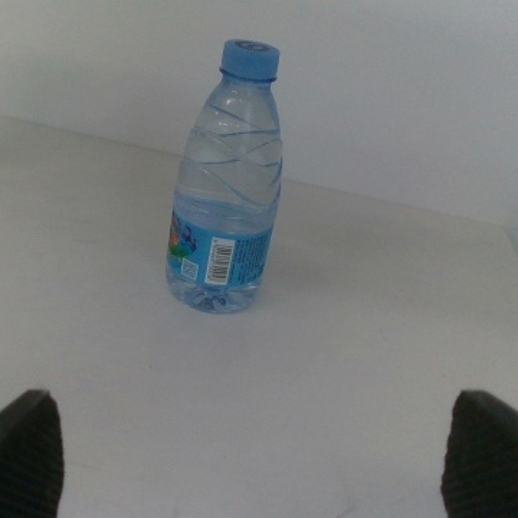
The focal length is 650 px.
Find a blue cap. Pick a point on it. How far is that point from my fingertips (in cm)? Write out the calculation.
Where the fingertips would meet: pixel (255, 437), depth ≈ 11.9 cm
Blue cap: pixel (248, 56), depth ≈ 35.0 cm
Ahead = object depth - fingertip depth = 35.0 - 11.9 = 23.1 cm
Right of the fingertips ≈ 1.1 cm
Down from the fingertips ≈ -14.3 cm
Total distance = sqrt(ahead^2 + right^2 + down^2) = sqrt(23.1^2 + 1.1^2 + (-14.3)^2) = 27.2 cm
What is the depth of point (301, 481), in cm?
31.0
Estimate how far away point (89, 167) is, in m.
0.588
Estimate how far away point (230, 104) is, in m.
0.365
